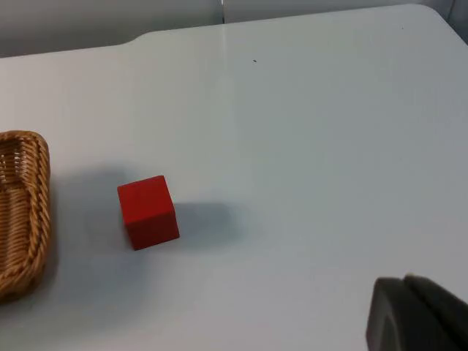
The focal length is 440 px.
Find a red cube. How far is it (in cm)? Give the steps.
Pixel: (147, 206)
Endpoints: (139, 180), (156, 243)
Apparent size = √((156 - 139)² + (243 - 180)²) = 65 px
True size ≈ 6.7 cm
Depth = focal length · true size / apparent size = 440 · 6.7 / 65 = 45.4 cm
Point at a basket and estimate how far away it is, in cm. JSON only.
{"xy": [25, 170], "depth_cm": 48.4}
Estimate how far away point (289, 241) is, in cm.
46.4
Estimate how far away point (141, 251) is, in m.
0.463
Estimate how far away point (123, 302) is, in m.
0.426
